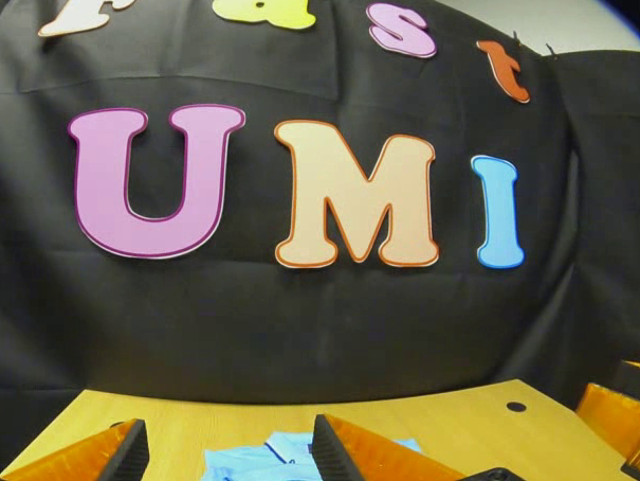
<question>What's the depth of the table at 487,432 in this frame in inches? Leave out the unit.</question>
<answer>19.5</answer>
<question>Under 40 inches from the camera, the black cloth wall at 233,327?</question>
<answer>yes</answer>
<question>Distance from the black cloth wall at 233,327 to the table at 487,432 in inches? Leave out the unit.</question>
<answer>21.7</answer>
<question>What's the z-distance of the surface at 199,339 from the camera in inches? Leave out the unit.</question>
<answer>21.4</answer>
<question>Which of the two, the surface at 161,275 or the surface at 454,323, is further from the camera?</question>
<answer>surface at 454,323</answer>
<question>Depth to the surface at 141,90, please. In inches, please. Leave out the unit.</question>
<answer>20.1</answer>
